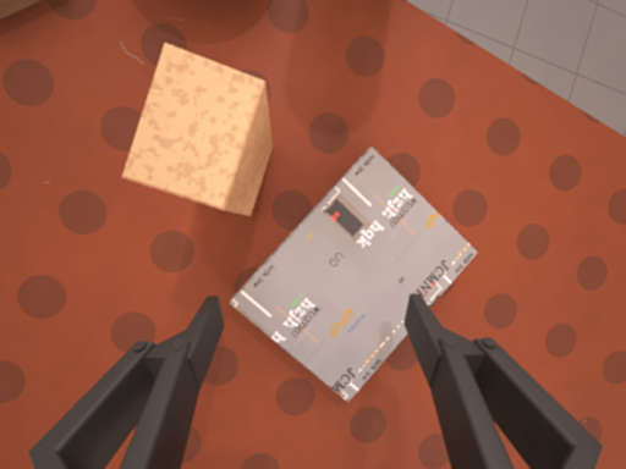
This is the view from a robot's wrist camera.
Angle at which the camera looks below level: 83 degrees
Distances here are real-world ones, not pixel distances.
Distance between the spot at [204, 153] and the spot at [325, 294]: 10 cm
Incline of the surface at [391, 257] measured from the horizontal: 0 degrees
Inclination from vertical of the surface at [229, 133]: 90 degrees
